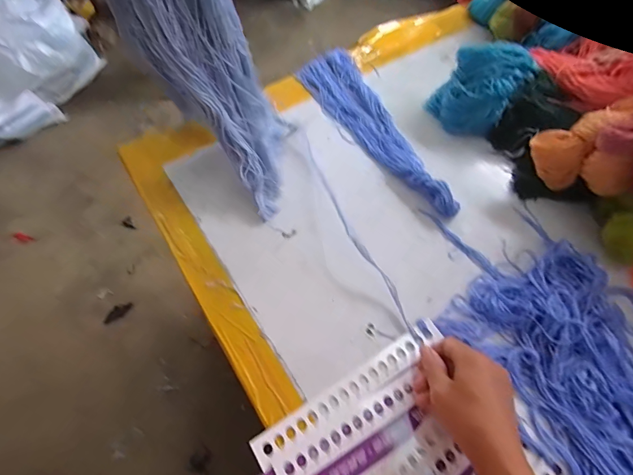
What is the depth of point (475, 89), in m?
0.54
